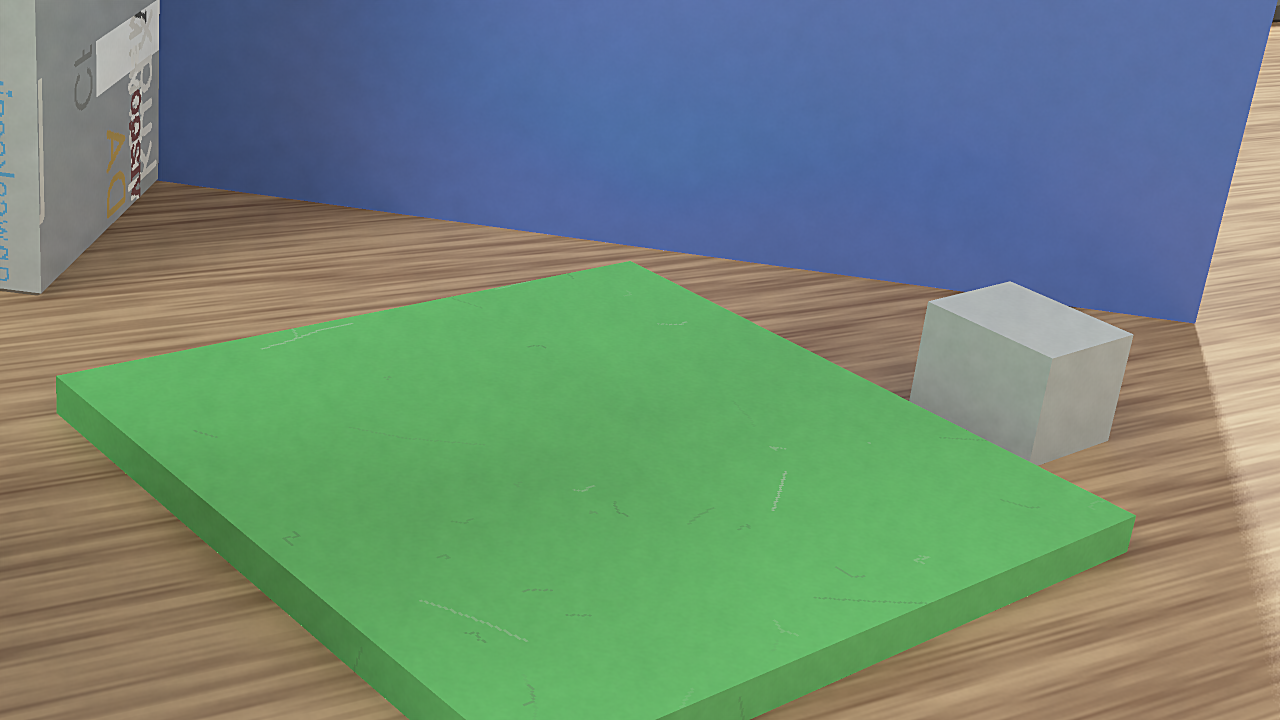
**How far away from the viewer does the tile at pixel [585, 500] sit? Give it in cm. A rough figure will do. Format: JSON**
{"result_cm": 23}

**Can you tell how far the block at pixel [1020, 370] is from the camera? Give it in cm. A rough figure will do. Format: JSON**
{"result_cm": 26}

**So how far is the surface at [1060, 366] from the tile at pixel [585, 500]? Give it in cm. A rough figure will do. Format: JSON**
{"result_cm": 8}

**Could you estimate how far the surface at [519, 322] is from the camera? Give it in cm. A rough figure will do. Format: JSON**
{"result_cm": 28}

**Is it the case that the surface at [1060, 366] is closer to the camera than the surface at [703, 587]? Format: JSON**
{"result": false}

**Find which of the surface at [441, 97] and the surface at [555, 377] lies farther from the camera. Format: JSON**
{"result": "surface at [441, 97]"}

